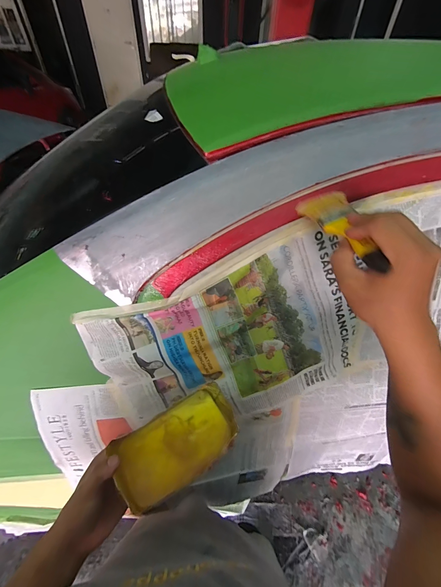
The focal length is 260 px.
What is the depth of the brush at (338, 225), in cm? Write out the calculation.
Edge pixels: (301, 202), (389, 270)
Actual size parallel to the image plane ~ 13.6 cm
Size in the image = sqrt((389 - 301)**2 + (270 - 202)**2) = 111 px
Distance from the camera = focal length * actual size / size in the image = 260 * 13.6 / 111 = 31.9 cm
